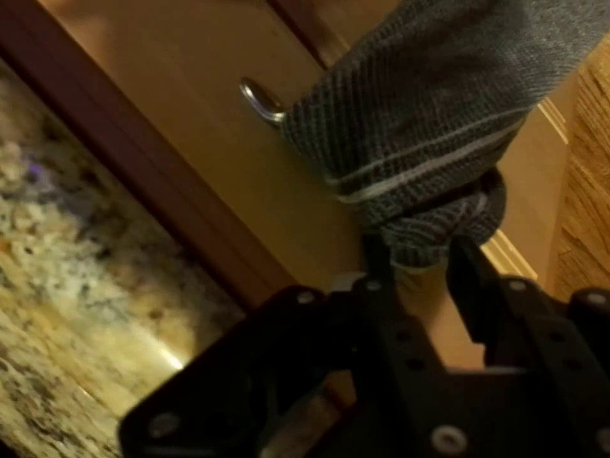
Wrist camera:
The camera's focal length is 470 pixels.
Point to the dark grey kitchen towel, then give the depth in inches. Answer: <433, 107>, 6.1 inches
